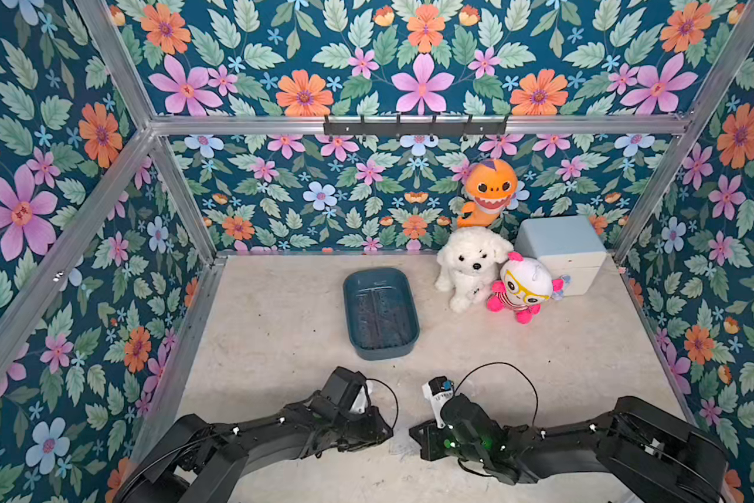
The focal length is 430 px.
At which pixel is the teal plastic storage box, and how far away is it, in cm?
(380, 305), 111.9 cm
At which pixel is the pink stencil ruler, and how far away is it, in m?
(374, 309), 1.094 m
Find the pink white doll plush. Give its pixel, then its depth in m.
(525, 284), 0.965 m
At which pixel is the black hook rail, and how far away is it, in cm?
(428, 125), 93.0 cm
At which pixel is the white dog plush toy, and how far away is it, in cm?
(469, 257), 98.1 cm
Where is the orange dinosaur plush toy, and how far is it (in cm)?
(491, 185), 98.3 cm
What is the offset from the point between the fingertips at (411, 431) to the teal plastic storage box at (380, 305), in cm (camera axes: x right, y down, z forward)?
-6.9, -25.2, 23.1
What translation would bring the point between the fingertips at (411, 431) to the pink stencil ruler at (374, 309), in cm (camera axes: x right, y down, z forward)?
-8.5, -24.2, 20.6
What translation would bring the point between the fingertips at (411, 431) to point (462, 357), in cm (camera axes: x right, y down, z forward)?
12.7, -13.2, 13.3
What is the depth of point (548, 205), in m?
1.139
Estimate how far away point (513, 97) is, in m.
0.921
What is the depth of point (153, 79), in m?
0.889
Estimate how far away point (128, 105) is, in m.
0.901
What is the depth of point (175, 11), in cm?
79.7
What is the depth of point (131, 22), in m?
0.806
